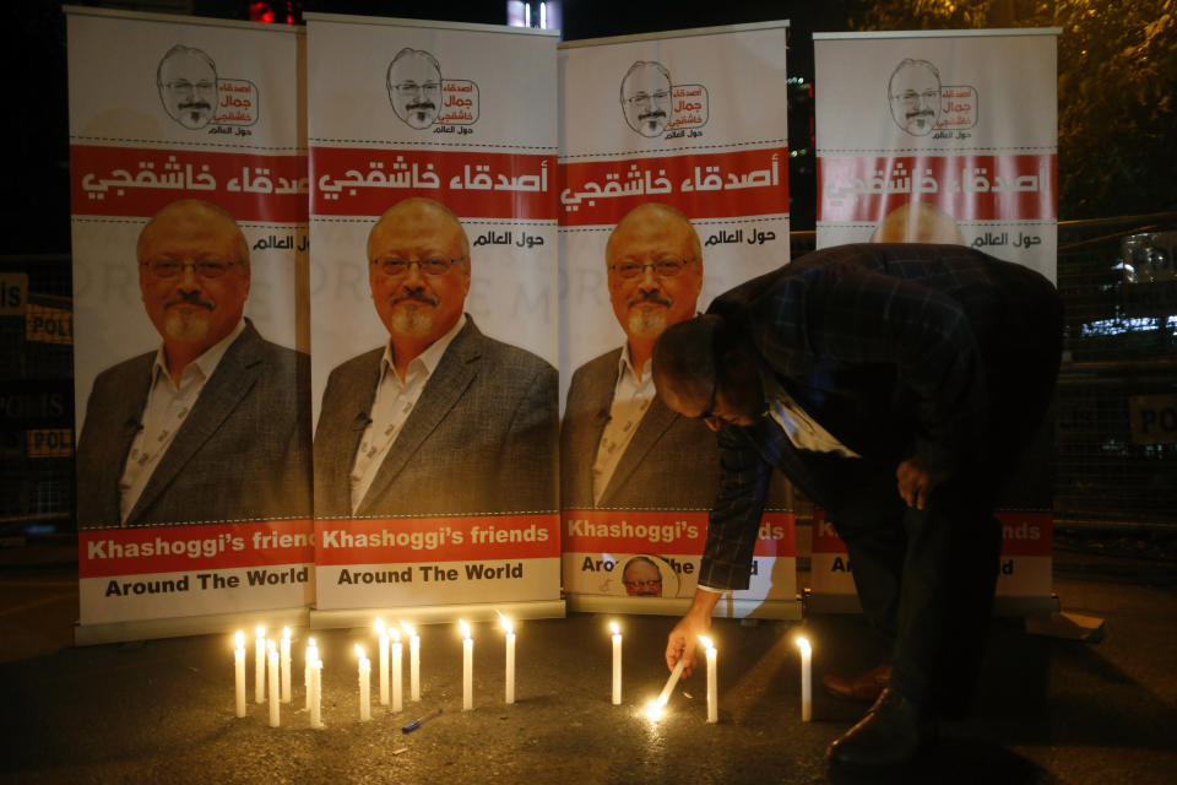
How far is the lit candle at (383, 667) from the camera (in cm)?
309.0
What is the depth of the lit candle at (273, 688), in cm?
292.4
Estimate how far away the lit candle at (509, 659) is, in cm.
308.3
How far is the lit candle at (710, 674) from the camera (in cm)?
289.6
